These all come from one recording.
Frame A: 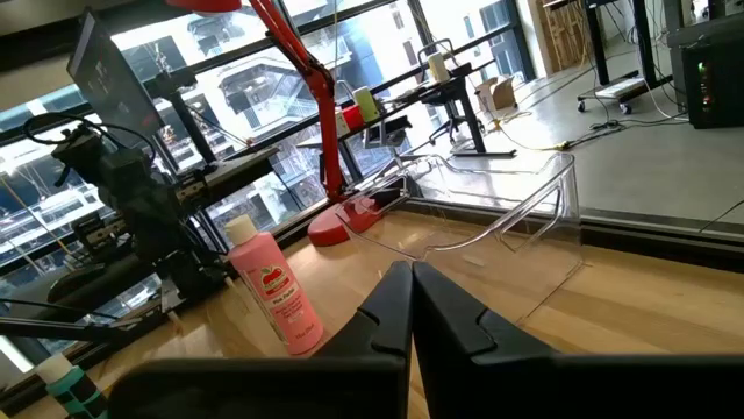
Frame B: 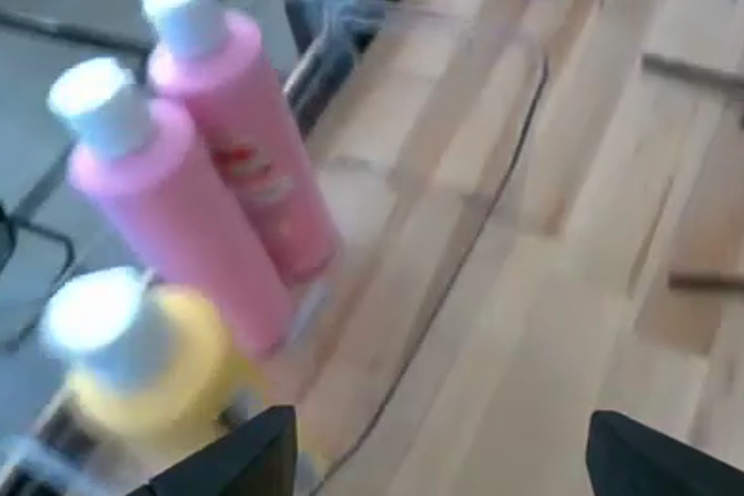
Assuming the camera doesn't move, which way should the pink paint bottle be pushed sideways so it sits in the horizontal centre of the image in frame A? right
